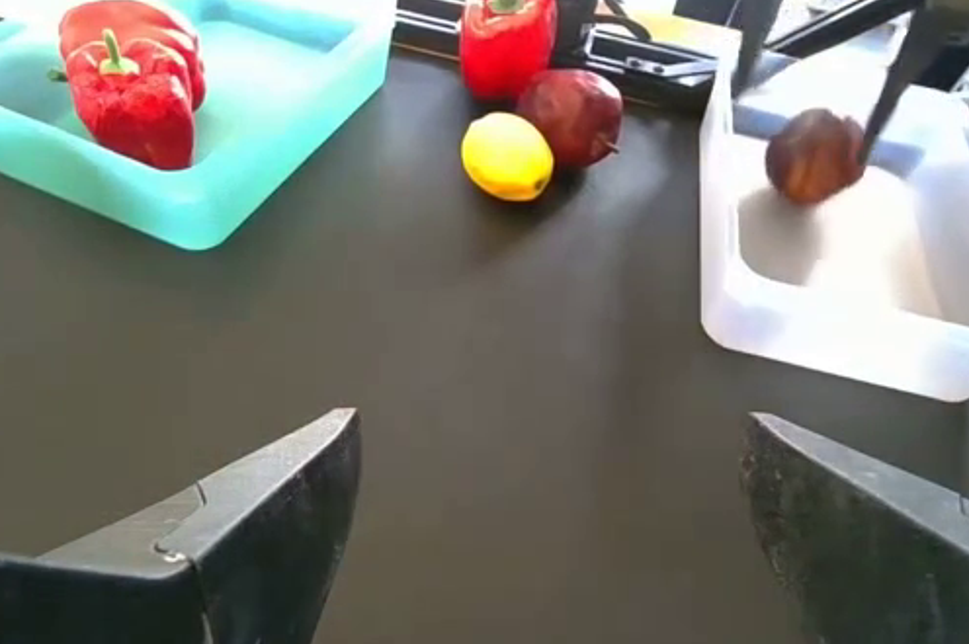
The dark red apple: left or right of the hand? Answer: right
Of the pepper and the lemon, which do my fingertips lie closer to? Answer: the lemon
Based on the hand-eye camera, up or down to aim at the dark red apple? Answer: up
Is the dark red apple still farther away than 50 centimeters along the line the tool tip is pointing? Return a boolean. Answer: false
